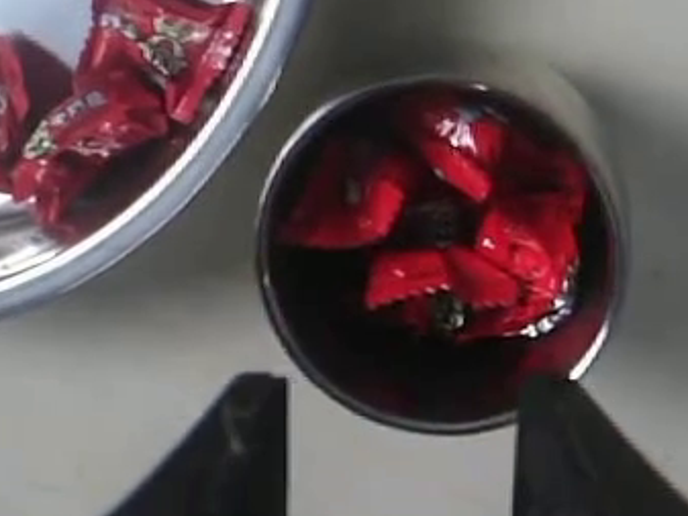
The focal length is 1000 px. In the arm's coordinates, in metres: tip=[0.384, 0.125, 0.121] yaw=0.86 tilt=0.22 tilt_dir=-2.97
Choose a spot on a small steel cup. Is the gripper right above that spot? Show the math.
Small steel cup: pixel (417, 384)
Spot straight below the gripper: (471, 257)
Error right in the picture ~ -0.008 m
Error up in the picture ~ -0.023 m
Picture right, in the arm's axes = (cos(yaw), sin(yaw)) = (cos(0.86), sin(0.86)) = (0.652, 0.758)
Picture up, in the arm's axes = (-sin(yaw), cos(yaw)) = (-0.758, 0.652)
Move = error right * picture right + error up * picture up = -0.008 * (0.652, 0.758) + (-0.023) * (-0.758, 0.652) = (0.012, -0.021) m
Target = tip + move = (0.384, 0.125) + (0.012, -0.021) = (0.396, 0.104) m
Length of the move = sqrt(0.012**2 + (-0.021)**2) = 0.024 m
Lined up (within 0.02 m)? 0.024 >= 0.02, so no
